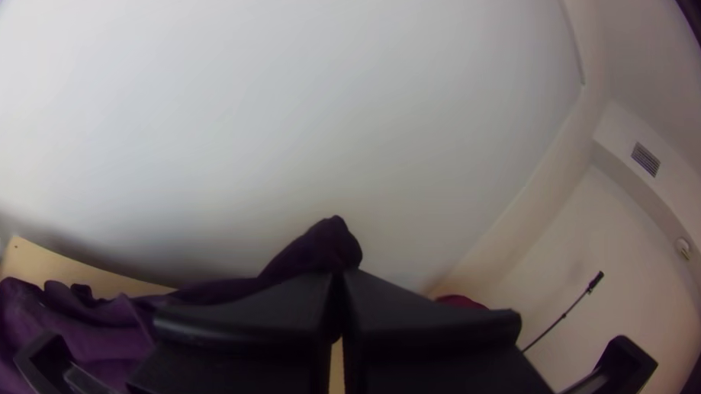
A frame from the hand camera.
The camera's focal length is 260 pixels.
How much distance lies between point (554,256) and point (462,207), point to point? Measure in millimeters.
Approximately 1359 mm.
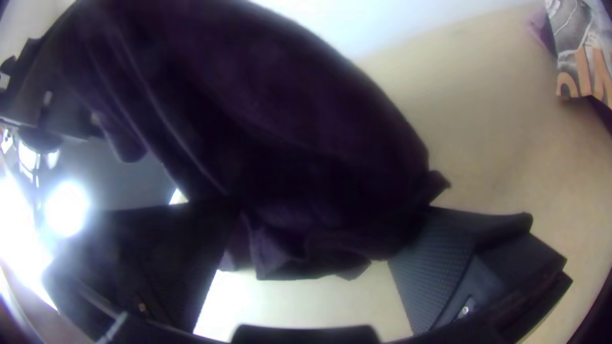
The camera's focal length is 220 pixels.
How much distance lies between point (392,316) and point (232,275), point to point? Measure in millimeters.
Approximately 275 mm.
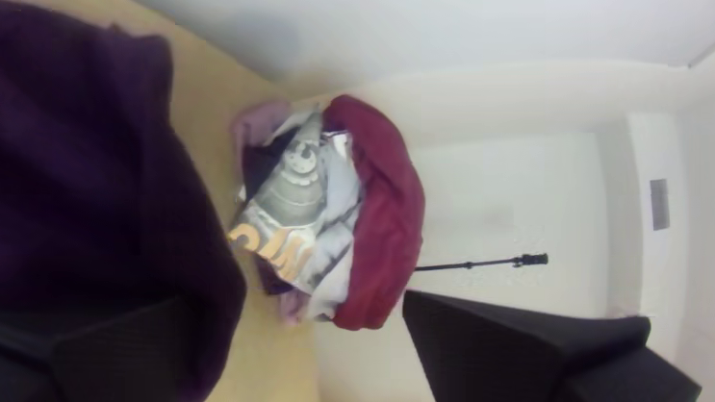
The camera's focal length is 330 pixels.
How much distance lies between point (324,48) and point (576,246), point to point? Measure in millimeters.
Approximately 1636 mm.
